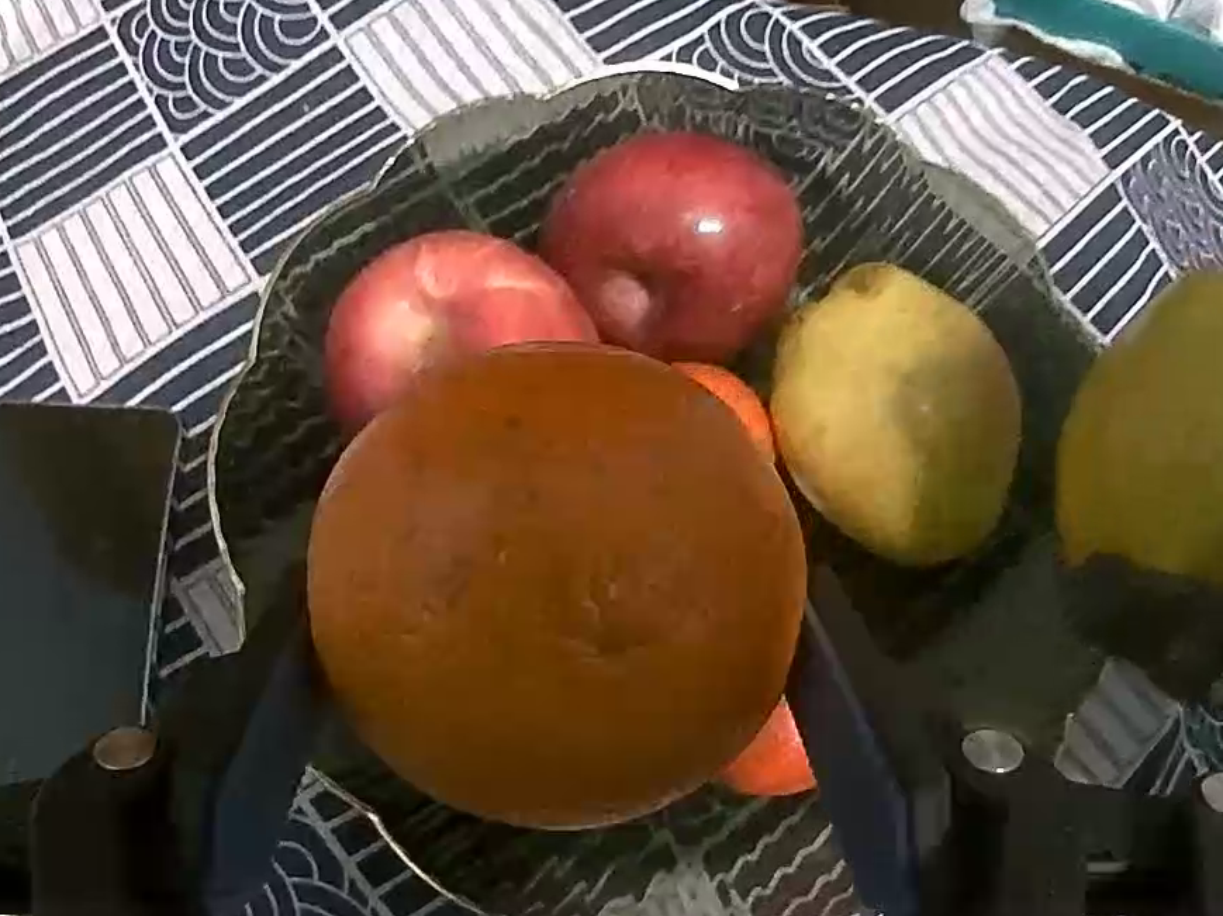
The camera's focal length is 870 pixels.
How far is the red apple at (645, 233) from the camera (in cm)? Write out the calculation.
Actual span ≈ 6.7 cm
Endpoints: (552, 206), (792, 278)
Apparent span = sqrt((792 - 552)^2 + (278 - 206)^2) = 251 px
Depth = focal length * actual span / apparent span = 870 * 6.7 / 251 = 23.2 cm
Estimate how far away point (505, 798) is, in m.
0.089
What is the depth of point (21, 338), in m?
0.257
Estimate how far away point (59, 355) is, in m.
0.257
